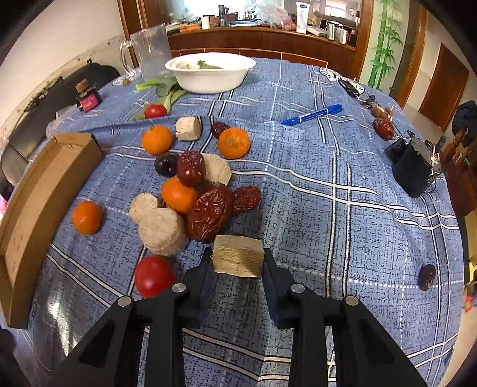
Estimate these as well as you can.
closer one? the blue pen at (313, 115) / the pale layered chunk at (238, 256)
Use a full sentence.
Out of the blue pen at (313, 115) and the pale layered chunk at (238, 256), closest to the camera is the pale layered chunk.
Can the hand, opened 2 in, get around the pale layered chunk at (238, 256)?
yes
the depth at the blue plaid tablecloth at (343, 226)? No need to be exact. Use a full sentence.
The blue plaid tablecloth at (343, 226) has a depth from the camera of 5 in.
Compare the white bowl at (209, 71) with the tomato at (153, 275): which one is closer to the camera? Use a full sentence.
Weighing the white bowl at (209, 71) against the tomato at (153, 275) for camera distance, the nearer is the tomato.
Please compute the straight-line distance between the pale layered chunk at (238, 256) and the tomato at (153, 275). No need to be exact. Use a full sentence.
The tomato at (153, 275) lies at a distance from the pale layered chunk at (238, 256) of about 2 in.
